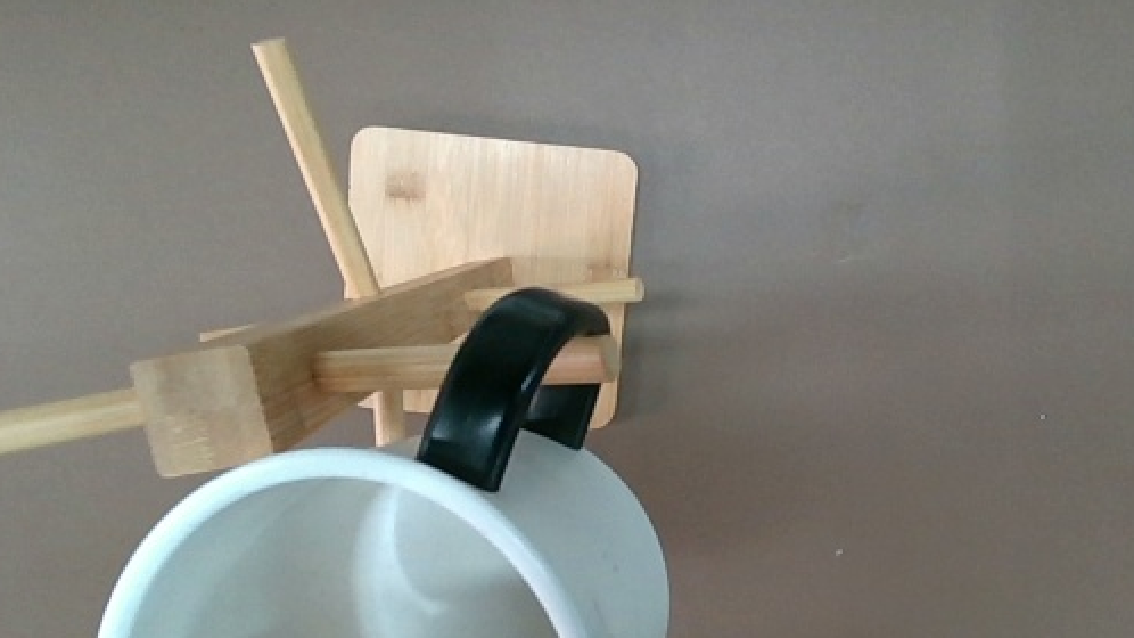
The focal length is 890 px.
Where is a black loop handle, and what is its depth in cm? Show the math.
Pixel: (490, 399)
Endpoints: (481, 488), (560, 296)
Apparent size = √((560 - 481)² + (488 - 296)²) = 208 px
Physical size ≈ 3.8 cm
Distance from the camera = focal length × physical size / apparent size = 890 × 3.8 / 208 = 16.3 cm
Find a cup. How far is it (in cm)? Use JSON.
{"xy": [338, 607], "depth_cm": 20.0}
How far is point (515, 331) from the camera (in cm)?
15.6
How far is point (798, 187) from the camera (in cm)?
49.7
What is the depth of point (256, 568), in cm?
17.8
